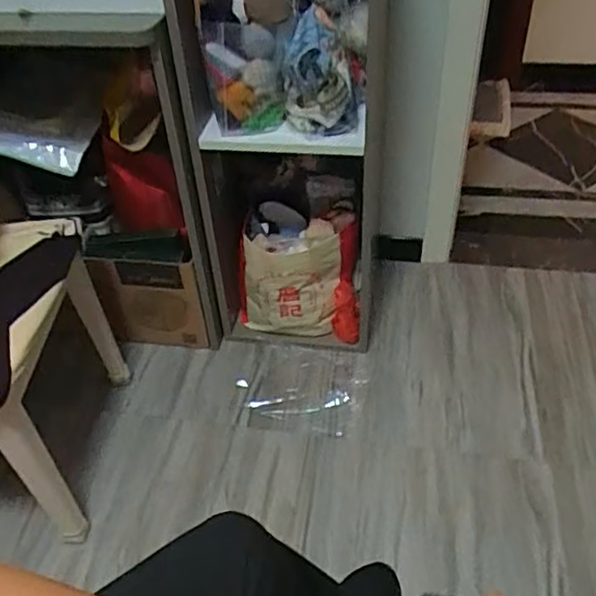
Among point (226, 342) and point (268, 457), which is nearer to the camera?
point (268, 457)

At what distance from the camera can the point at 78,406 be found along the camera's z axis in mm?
1421

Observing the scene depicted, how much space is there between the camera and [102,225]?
1451 millimetres

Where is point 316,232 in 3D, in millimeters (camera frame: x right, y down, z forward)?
(40, -144, 1373)

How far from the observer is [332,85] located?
1112 millimetres

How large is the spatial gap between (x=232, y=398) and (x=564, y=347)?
0.818 metres

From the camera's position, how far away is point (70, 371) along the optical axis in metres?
1.391

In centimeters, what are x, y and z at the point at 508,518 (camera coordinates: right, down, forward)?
(39.3, 41.1, 115.7)

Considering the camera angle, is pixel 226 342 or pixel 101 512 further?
pixel 226 342

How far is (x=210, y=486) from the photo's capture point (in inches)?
49.35

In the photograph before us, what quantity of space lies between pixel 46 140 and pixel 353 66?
0.649 m

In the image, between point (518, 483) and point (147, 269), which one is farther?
point (147, 269)

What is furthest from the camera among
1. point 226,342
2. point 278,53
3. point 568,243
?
point 568,243

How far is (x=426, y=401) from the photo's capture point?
53.69 inches

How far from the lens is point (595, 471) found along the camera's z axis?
122.4cm

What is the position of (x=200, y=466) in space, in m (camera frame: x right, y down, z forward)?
(-0.201, 0.346, 1.279)

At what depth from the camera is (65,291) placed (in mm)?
1266

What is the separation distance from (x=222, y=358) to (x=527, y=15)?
194.7 cm

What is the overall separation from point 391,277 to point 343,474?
1.954 feet

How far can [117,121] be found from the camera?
1264 mm

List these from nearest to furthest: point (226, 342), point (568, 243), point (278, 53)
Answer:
point (278, 53), point (226, 342), point (568, 243)

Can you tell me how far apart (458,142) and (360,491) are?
908 millimetres

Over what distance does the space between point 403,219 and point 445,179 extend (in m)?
0.154
